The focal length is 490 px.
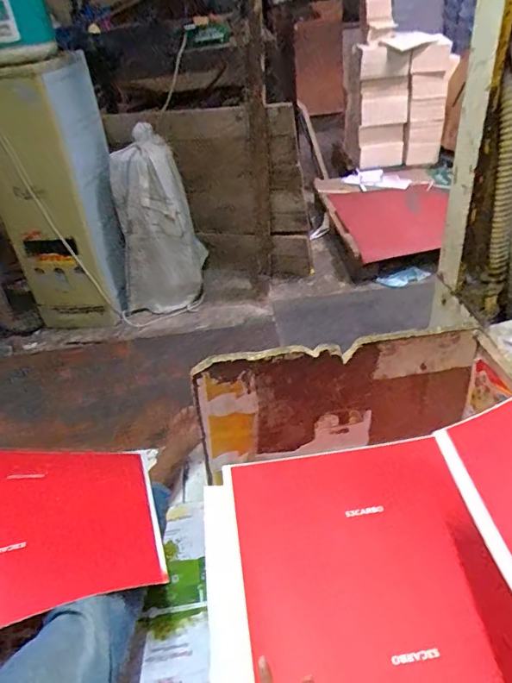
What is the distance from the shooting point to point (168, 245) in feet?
5.551

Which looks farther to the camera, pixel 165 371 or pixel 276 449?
pixel 165 371

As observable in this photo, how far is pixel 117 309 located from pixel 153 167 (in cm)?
54.4

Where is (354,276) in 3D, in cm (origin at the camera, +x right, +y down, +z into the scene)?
(38.5, -25.4, 191.0)

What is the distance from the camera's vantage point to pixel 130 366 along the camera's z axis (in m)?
1.487

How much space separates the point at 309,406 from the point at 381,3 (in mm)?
2196

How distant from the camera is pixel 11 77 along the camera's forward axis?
4.211 ft

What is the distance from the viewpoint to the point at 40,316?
6.017 feet

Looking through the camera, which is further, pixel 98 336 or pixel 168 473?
pixel 98 336

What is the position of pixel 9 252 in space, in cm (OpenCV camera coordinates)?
(-87.5, -31.6, 173.4)

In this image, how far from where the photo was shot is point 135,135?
4.892 ft

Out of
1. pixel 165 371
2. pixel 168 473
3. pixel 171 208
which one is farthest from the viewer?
pixel 171 208

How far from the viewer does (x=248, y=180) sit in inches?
67.40

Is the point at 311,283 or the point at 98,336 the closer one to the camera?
the point at 98,336

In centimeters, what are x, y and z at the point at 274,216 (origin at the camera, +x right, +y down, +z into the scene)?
(6.8, -46.4, 180.8)

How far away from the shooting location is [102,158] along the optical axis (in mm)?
1571

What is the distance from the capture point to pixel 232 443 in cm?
92.5

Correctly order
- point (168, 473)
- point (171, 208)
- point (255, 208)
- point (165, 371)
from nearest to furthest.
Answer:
point (168, 473), point (165, 371), point (171, 208), point (255, 208)

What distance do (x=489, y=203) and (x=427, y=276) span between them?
101.0 cm

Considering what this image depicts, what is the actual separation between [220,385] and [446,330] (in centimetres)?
39.6

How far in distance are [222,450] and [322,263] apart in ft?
3.918

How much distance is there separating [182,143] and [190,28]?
1.360 ft

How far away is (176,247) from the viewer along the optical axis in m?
1.699
